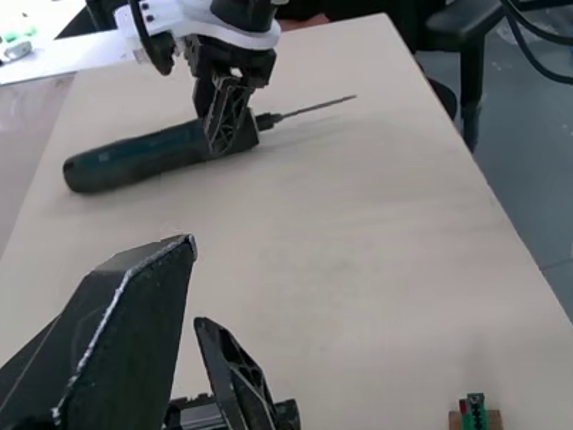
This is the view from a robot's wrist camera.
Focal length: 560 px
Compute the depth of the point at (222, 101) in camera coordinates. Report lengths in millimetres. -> 447
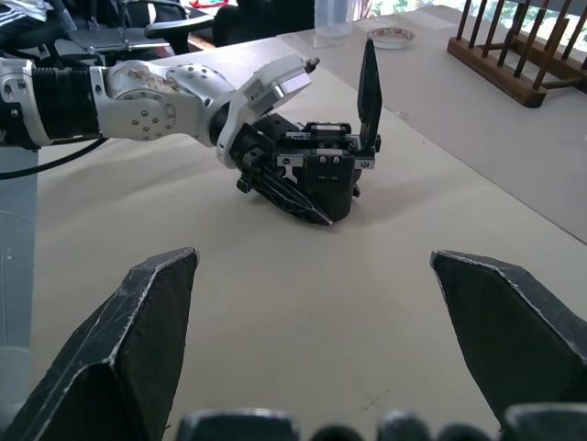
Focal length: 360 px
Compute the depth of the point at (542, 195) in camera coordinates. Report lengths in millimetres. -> 327
